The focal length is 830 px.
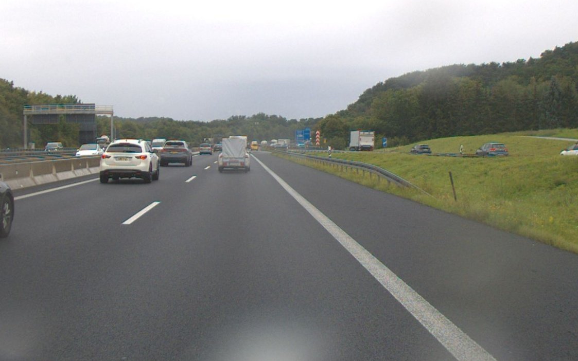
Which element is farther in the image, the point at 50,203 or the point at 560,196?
the point at 560,196

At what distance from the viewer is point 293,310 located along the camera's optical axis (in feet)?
25.7

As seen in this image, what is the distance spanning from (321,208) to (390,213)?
1732mm

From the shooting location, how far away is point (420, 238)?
14.0m

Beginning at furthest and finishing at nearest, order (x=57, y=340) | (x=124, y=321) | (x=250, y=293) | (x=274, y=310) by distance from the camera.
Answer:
(x=250, y=293) → (x=274, y=310) → (x=124, y=321) → (x=57, y=340)

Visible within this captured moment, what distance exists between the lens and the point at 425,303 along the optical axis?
825 centimetres

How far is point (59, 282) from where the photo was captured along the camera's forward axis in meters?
9.16

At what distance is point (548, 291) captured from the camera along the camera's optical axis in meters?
9.04

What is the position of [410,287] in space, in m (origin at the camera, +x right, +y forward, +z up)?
(1.31, 9.06, -1.10)

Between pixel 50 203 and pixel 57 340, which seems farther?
pixel 50 203

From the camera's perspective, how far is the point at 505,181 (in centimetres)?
2885

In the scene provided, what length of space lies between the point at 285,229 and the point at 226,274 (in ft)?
17.2

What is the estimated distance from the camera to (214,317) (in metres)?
7.39

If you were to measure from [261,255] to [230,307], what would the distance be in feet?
12.6

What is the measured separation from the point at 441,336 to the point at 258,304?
1.95 m

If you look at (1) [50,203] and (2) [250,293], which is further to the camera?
(1) [50,203]

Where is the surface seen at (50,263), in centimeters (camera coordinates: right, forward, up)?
(-303, 1054, -101)

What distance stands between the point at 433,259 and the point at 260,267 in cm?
242

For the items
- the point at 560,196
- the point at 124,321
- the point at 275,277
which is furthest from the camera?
the point at 560,196

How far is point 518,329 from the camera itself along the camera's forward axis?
7.21 m

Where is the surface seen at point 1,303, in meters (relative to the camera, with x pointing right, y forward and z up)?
(-2.73, 7.88, -1.11)

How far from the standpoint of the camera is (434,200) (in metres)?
22.5

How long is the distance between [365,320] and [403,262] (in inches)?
148
